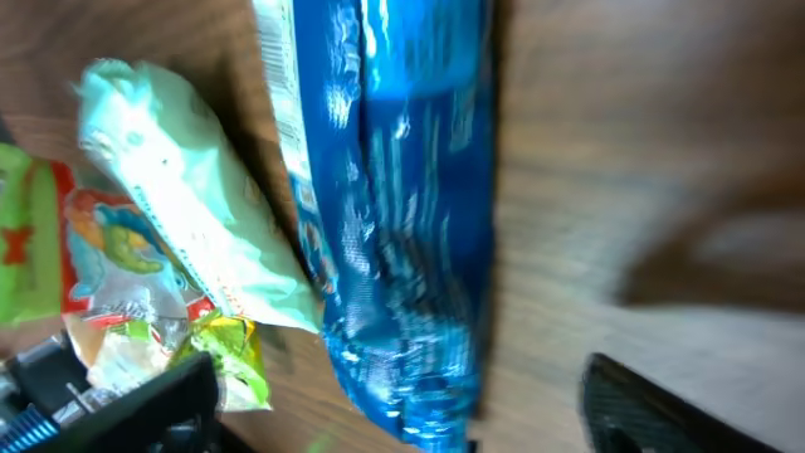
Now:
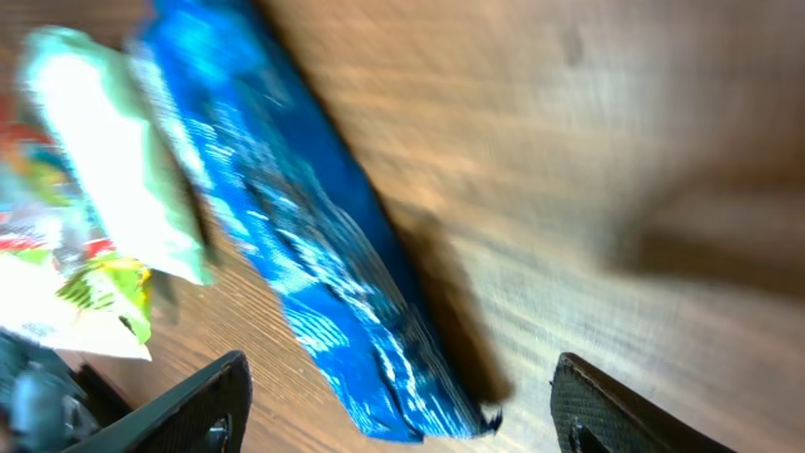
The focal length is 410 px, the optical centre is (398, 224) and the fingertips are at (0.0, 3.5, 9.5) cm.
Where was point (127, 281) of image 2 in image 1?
[233, 339]
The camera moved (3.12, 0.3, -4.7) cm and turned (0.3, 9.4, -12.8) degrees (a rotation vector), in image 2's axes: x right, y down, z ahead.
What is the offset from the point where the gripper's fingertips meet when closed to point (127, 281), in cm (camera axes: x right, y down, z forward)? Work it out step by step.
In image 1: (233, 339)
Lens distortion: small
With the camera's turn undone = (233, 339) rotated by (-0.3, -9.4, 12.8) degrees = (124, 301)
Disparity in y = 301 - 281 = 20 px
Pixels from centre = 301 - 224 = 77 px
Depth = (focal length * move down - pixels from centre * move ahead) / disparity = (410 * 0.3 - 77 * (-4.7)) / 20 = (123 - (-361.9)) / 20 = 484.9 / 20 = 24.2 cm
Right of the camera: about -16.2 cm
Down from the camera: about 3.4 cm
Offset = (right, down, depth) - fingertips = (-16.2, 3.4, 24.2) - (0.0, 3.5, 9.5) = (-16.2, -0.1, 14.7) cm
Between the fingers? no
